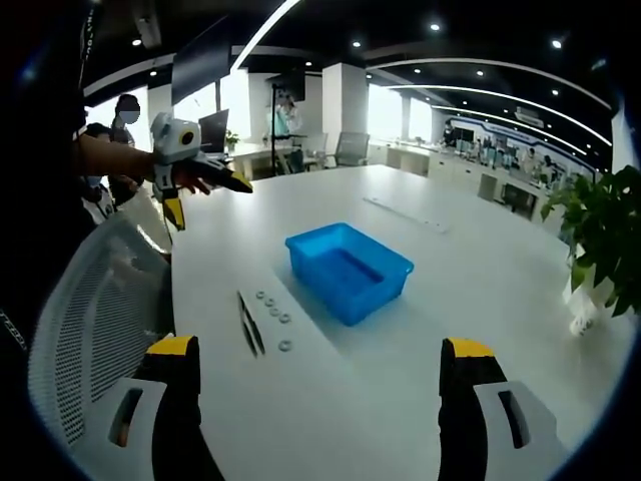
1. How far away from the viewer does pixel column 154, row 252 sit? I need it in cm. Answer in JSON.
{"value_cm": 31.7}
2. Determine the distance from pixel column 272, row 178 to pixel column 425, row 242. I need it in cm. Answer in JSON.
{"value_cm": 72.7}
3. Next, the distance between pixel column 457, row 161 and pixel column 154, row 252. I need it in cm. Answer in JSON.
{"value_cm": 296.6}
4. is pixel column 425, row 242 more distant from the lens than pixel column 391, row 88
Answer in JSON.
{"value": false}
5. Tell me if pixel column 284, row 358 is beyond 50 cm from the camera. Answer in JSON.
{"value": false}
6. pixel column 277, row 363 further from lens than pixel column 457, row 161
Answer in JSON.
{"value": false}
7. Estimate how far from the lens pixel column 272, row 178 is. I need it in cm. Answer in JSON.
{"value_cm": 91.6}
